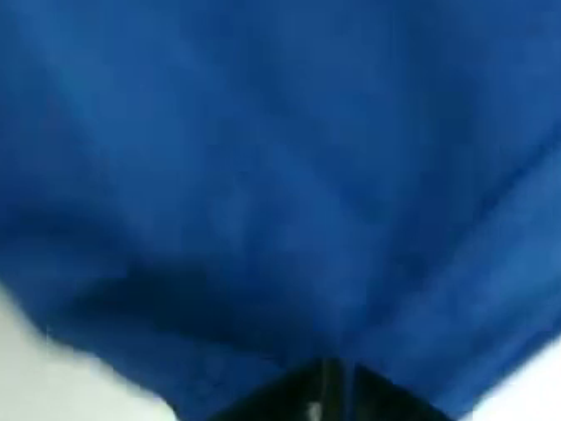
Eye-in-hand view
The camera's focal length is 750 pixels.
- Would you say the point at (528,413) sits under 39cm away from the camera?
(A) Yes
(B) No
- A
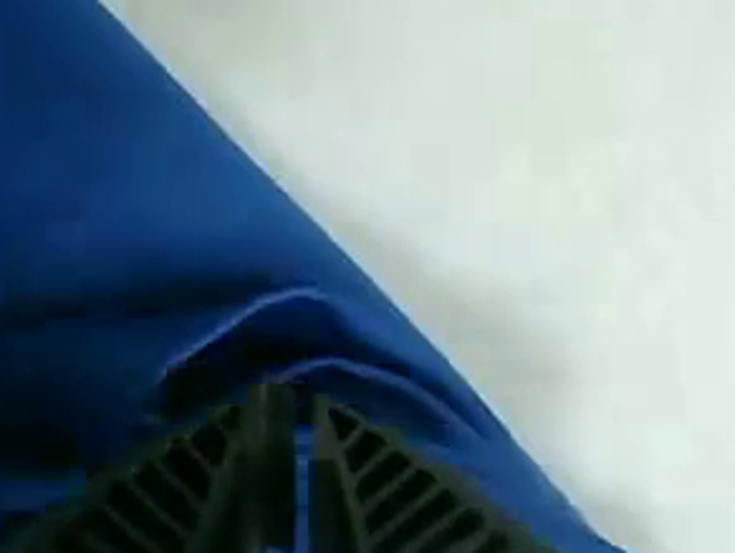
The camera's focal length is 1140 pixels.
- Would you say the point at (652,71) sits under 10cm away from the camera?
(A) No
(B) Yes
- A
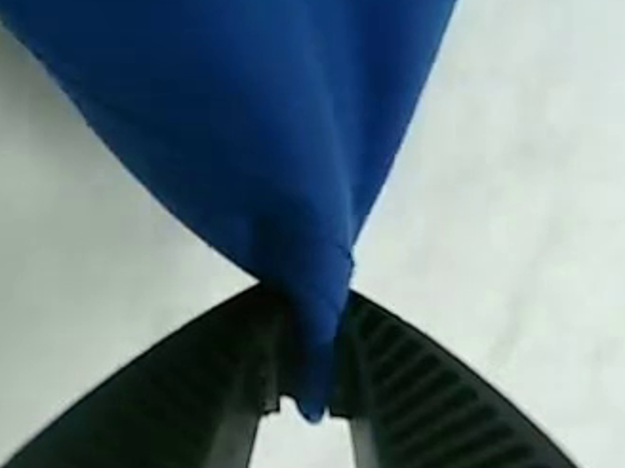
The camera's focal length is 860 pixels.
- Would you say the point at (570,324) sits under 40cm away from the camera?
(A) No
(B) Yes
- B
